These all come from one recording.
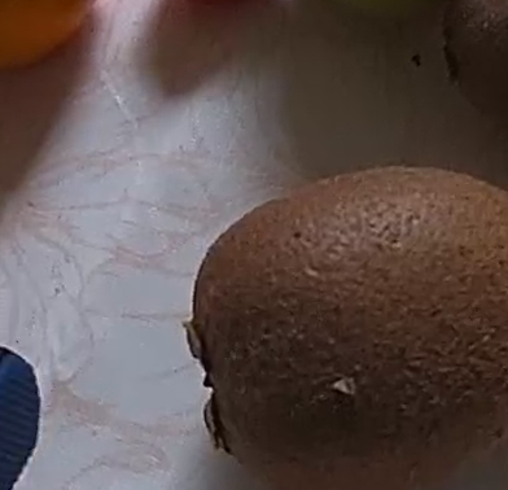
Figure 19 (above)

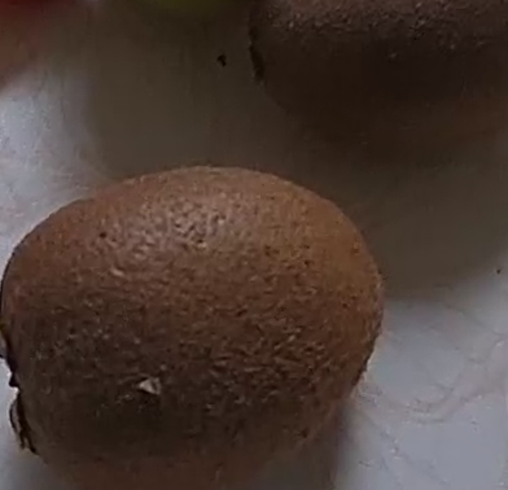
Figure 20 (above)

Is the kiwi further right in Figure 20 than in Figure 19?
no
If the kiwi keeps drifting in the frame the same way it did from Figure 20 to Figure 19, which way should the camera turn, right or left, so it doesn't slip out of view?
right
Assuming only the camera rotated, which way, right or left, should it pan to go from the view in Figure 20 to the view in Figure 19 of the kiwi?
left
